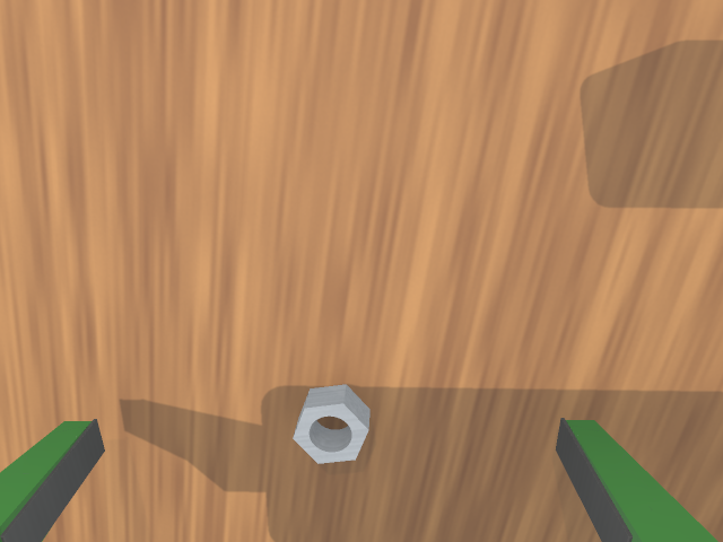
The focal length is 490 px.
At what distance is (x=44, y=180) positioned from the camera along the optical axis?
0.108 m

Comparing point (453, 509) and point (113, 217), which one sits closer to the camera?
point (113, 217)

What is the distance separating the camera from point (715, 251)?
0.346 feet

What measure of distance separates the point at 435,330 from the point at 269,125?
59 mm

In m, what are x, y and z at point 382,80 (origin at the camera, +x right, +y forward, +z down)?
(0.004, 0.098, -0.038)

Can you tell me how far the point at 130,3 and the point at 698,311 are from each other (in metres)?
0.137

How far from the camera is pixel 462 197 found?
0.105 metres

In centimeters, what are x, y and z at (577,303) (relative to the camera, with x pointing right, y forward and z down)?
(4.9, 11.1, 0.7)

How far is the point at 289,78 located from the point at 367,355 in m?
0.064

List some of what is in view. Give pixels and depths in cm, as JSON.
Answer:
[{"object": "nut", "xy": [327, 438], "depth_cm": 12.2}]

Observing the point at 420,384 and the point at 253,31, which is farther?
the point at 420,384

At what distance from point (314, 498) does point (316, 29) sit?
0.380ft

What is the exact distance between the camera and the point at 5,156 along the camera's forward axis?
0.351 feet

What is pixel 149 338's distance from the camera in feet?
0.393

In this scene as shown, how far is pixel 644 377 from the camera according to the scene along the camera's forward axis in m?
0.116

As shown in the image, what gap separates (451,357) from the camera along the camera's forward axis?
0.385 feet

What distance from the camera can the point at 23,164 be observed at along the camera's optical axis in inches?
4.22
